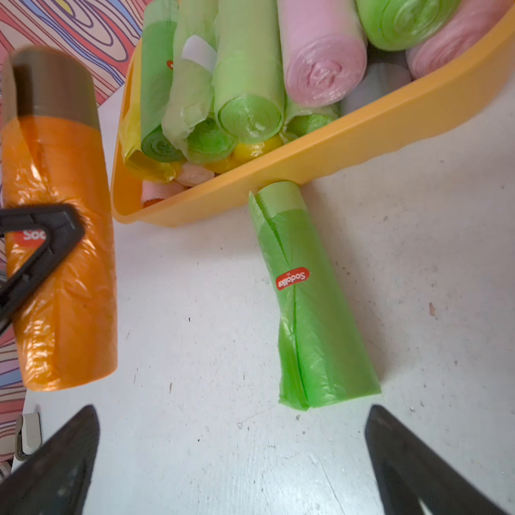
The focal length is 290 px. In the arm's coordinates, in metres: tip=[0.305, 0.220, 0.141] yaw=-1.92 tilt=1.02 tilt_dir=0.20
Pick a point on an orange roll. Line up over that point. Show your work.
Orange roll: pixel (52, 142)
Going straight down, the gripper lands at: (338, 401)
Error right in the picture: about -0.070 m
Error up in the picture: about 0.110 m
Picture right, in the arm's axes = (cos(yaw), sin(yaw)) = (cos(-1.92), sin(-1.92)) = (-0.342, -0.940)
Picture up, in the arm's axes = (-sin(yaw), cos(yaw)) = (0.940, -0.342)
Move = error right * picture right + error up * picture up = -0.070 * (-0.342, -0.940) + 0.110 * (0.940, -0.342) = (0.127, 0.028) m
Goal = tip + move = (0.305, 0.220) + (0.127, 0.028) = (0.432, 0.248) m
Length of the move = sqrt(0.127^2 + 0.028^2) = 0.130 m
Lined up already (within 0.02 m)? 0.130 >= 0.02, so no
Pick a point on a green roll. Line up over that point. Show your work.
Green roll: pixel (329, 374)
Going straight down, the gripper lands at: (338, 401)
Error right in the picture: about -0.003 m
Error up in the picture: about 0.013 m
Picture right, in the arm's axes = (cos(yaw), sin(yaw)) = (cos(-1.92), sin(-1.92)) = (-0.342, -0.940)
Picture up, in the arm's axes = (-sin(yaw), cos(yaw)) = (0.940, -0.342)
Move = error right * picture right + error up * picture up = -0.003 * (-0.342, -0.940) + 0.013 * (0.940, -0.342) = (0.013, -0.002) m
Goal = tip + move = (0.305, 0.220) + (0.013, -0.002) = (0.318, 0.218) m
Length of the move = sqrt(0.013^2 + (-0.002)^2) = 0.013 m
Lined up already (within 0.02 m)? 0.013 < 0.02, so yes
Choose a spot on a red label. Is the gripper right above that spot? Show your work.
Red label: pixel (298, 274)
Going straight down, the gripper lands at: (338, 401)
Error right in the picture: about -0.017 m
Error up in the picture: about 0.071 m
Picture right, in the arm's axes = (cos(yaw), sin(yaw)) = (cos(-1.92), sin(-1.92)) = (-0.342, -0.940)
Picture up, in the arm's axes = (-sin(yaw), cos(yaw)) = (0.940, -0.342)
Move = error right * picture right + error up * picture up = -0.017 * (-0.342, -0.940) + 0.071 * (0.940, -0.342) = (0.073, -0.008) m
Goal = tip + move = (0.305, 0.220) + (0.073, -0.008) = (0.378, 0.212) m
Length of the move = sqrt(0.073^2 + (-0.008)^2) = 0.073 m
Lined up (within 0.02 m)? 0.073 >= 0.02, so no
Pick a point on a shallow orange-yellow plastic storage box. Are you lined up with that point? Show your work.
Shallow orange-yellow plastic storage box: pixel (430, 106)
Going straight down, the gripper lands at: (338, 401)
Error right in the picture: about 0.072 m
Error up in the picture: about 0.133 m
Picture right, in the arm's axes = (cos(yaw), sin(yaw)) = (cos(-1.92), sin(-1.92)) = (-0.342, -0.940)
Picture up, in the arm's axes = (-sin(yaw), cos(yaw)) = (0.940, -0.342)
Move = error right * picture right + error up * picture up = 0.072 * (-0.342, -0.940) + 0.133 * (0.940, -0.342) = (0.100, -0.113) m
Goal = tip + move = (0.305, 0.220) + (0.100, -0.113) = (0.405, 0.107) m
Length of the move = sqrt(0.100^2 + (-0.113)^2) = 0.151 m
Lined up (within 0.02 m)? 0.151 >= 0.02, so no
